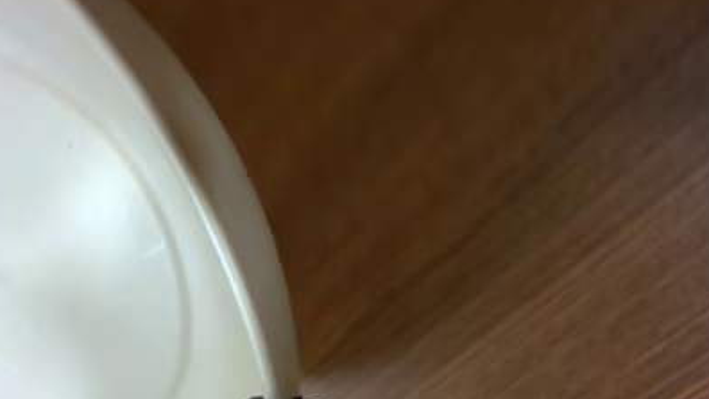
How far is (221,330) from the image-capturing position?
13.1 cm

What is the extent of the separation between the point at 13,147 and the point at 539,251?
15.1 centimetres

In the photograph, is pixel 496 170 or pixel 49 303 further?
pixel 496 170

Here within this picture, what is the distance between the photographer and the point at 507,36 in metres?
0.18

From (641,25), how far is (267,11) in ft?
0.37

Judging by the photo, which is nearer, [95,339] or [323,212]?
[95,339]

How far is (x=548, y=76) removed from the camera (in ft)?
0.59

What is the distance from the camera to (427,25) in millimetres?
183

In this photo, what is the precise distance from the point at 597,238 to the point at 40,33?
161mm

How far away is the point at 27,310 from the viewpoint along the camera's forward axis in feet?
0.46

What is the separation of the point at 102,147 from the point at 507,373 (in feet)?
0.47

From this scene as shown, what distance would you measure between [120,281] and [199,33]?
100mm

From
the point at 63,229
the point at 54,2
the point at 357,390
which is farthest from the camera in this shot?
the point at 357,390

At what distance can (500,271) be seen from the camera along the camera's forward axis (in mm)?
189

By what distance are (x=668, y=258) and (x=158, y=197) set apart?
0.484 ft

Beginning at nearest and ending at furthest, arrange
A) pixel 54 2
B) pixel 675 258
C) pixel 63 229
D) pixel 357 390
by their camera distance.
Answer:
pixel 54 2
pixel 63 229
pixel 675 258
pixel 357 390

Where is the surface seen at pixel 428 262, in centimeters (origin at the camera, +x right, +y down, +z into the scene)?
(2.4, 2.1, 19.3)

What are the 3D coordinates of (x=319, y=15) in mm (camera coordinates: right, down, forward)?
(-12, -60, 189)

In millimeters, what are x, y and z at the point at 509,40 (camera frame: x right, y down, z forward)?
(46, -48, 180)

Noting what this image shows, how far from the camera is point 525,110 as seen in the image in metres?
0.18

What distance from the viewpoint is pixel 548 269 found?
186 millimetres

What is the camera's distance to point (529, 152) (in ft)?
0.60

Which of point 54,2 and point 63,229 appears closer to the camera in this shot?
point 54,2
